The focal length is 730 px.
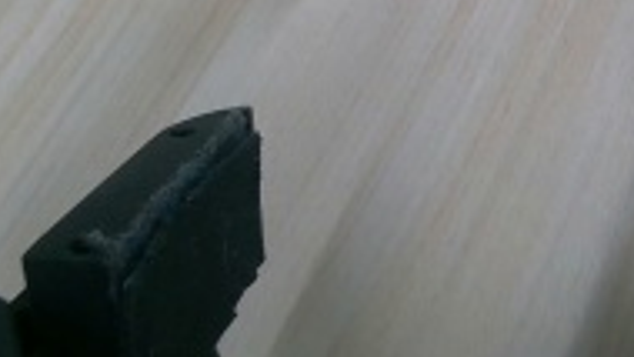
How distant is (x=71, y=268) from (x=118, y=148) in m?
0.070

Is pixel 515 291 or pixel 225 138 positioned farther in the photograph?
pixel 515 291

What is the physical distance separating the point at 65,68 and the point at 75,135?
1.4 cm

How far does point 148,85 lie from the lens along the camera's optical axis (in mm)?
140

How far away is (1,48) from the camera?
145 mm

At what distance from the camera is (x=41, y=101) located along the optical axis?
0.141 metres

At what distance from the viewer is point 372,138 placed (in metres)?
0.131

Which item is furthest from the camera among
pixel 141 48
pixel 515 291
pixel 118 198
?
pixel 141 48

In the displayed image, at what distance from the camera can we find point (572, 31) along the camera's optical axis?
0.133m

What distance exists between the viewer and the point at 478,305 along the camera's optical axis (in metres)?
0.120

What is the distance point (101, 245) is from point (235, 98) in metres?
0.070

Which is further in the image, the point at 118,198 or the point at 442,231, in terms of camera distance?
the point at 442,231

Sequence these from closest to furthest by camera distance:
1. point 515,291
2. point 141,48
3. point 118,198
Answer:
point 118,198 < point 515,291 < point 141,48

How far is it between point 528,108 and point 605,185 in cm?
2.0

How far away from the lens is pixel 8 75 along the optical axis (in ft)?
0.471

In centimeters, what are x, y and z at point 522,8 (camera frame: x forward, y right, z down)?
(13.6, 4.0, -3.3)

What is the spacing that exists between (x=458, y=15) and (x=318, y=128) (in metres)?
0.035

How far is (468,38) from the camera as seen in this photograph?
0.135 meters

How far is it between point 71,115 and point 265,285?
4.7 cm

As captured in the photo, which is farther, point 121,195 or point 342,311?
point 342,311

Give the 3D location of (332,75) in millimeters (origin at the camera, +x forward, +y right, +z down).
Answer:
(136, 3, -19)

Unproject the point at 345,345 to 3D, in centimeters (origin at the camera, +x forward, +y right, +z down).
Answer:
(12.1, 0.5, 2.7)

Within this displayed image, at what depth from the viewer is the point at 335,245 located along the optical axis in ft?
0.414
